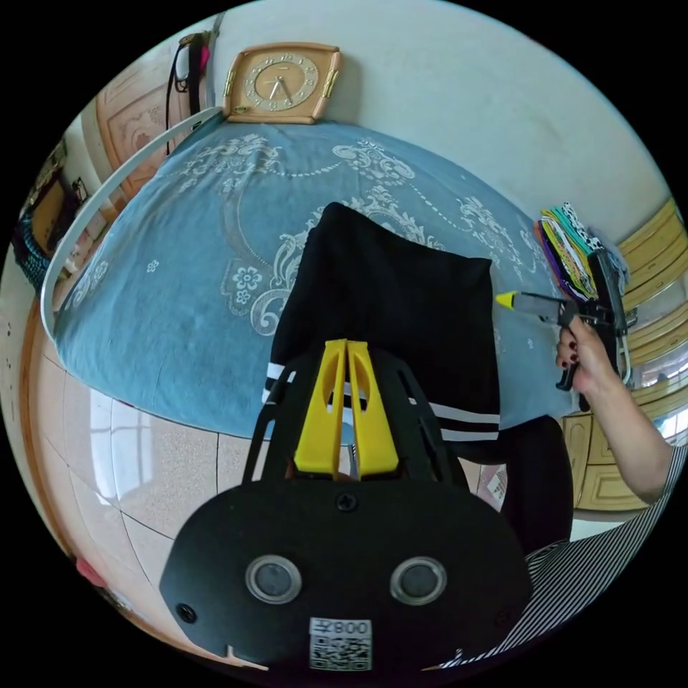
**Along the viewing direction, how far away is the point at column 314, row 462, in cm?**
6.1 cm

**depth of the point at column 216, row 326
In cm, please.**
23.4 cm

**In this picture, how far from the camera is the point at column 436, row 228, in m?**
0.396 m

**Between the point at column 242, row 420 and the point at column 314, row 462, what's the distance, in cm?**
20.1 cm

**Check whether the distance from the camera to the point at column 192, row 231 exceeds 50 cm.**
no

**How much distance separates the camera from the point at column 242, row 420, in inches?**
8.6 in

